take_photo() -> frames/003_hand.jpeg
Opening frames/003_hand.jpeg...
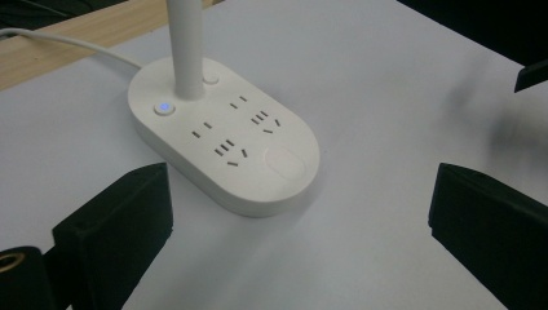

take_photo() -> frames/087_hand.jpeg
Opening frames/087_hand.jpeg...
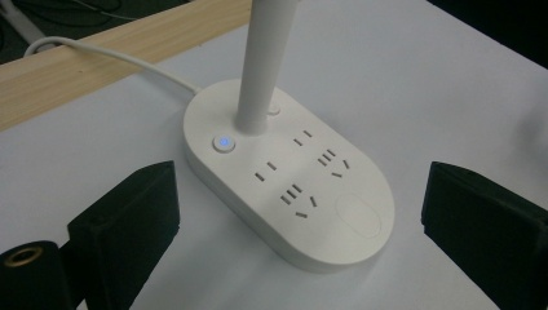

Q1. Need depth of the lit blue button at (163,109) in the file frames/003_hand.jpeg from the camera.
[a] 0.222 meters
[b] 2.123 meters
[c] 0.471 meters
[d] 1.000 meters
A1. a

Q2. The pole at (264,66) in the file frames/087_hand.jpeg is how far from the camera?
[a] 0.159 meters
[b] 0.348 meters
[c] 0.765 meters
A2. a

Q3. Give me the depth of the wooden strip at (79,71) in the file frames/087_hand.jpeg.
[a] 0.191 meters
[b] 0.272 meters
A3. b

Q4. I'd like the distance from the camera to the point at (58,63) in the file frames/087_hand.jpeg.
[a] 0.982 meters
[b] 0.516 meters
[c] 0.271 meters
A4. c

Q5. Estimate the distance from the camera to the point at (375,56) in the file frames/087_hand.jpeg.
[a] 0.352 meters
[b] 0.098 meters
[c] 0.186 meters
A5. a

